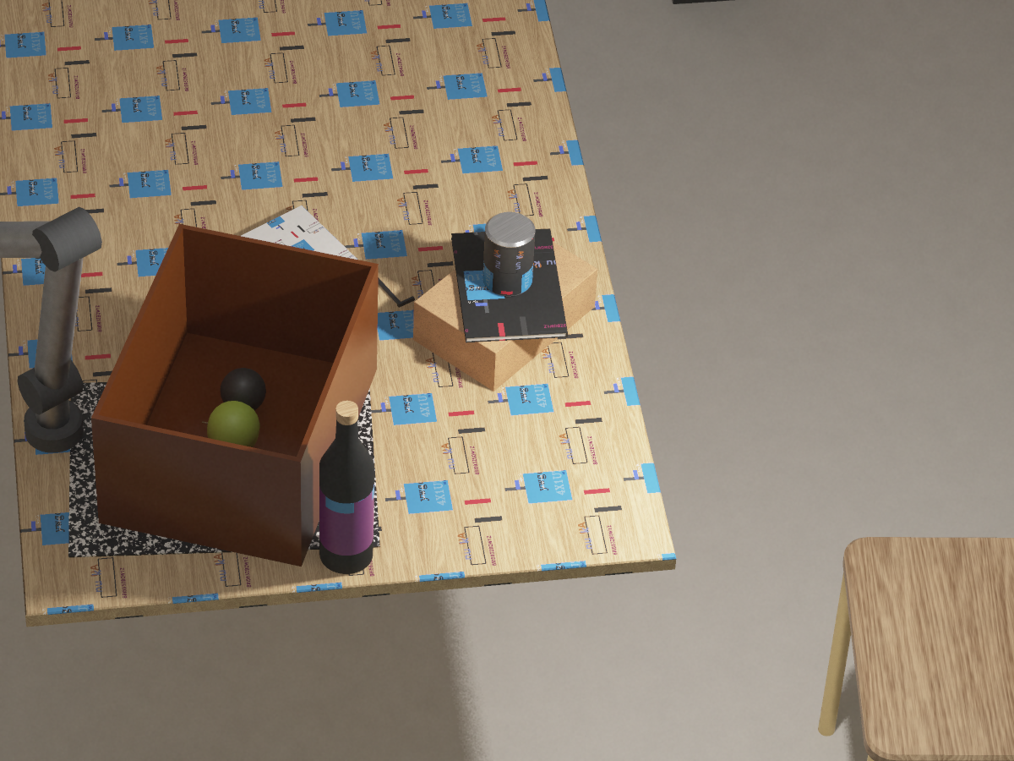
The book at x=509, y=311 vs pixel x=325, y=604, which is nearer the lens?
the book at x=509, y=311
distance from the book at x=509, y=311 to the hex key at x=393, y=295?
about 0.22 meters
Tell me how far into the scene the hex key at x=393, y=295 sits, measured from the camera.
about 5.36 meters
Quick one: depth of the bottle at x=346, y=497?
about 4.86 meters
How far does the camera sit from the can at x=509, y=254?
about 5.18 meters
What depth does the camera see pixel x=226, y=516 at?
about 4.95 meters
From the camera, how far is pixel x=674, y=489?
about 6.24 meters
